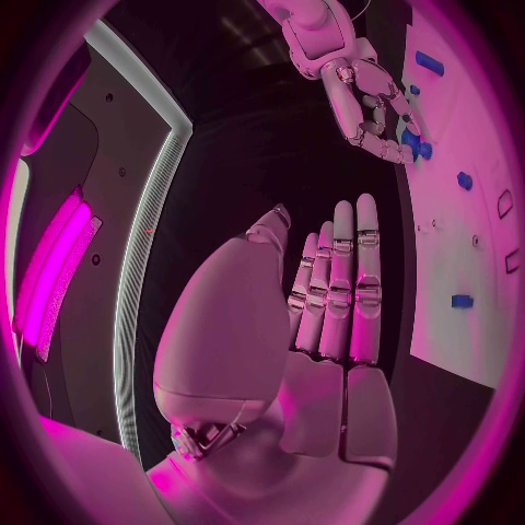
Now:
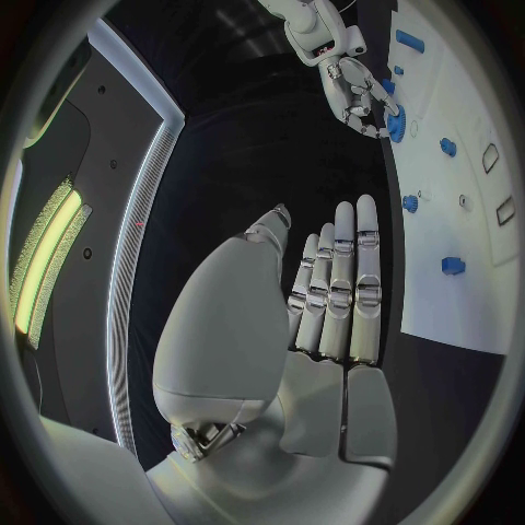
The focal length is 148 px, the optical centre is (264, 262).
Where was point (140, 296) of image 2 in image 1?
[148, 304]
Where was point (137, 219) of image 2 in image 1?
[146, 226]
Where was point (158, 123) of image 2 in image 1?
[166, 131]
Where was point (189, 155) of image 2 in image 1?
[198, 165]
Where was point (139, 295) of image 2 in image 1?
[147, 303]
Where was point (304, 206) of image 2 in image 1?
[314, 218]
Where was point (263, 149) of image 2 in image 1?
[271, 159]
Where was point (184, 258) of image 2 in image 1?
[193, 268]
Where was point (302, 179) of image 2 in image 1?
[311, 191]
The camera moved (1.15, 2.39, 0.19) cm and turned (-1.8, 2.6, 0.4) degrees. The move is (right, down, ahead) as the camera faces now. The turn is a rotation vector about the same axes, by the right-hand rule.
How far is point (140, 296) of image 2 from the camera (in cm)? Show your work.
Same point in image 1: (148, 304)
Lens distortion: too large to triangulate
Depth by eye ≈ 85.7 cm
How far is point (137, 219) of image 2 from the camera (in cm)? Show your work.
Same point in image 1: (146, 226)
Lens distortion: too large to triangulate
Depth by eye ≈ 91.0 cm
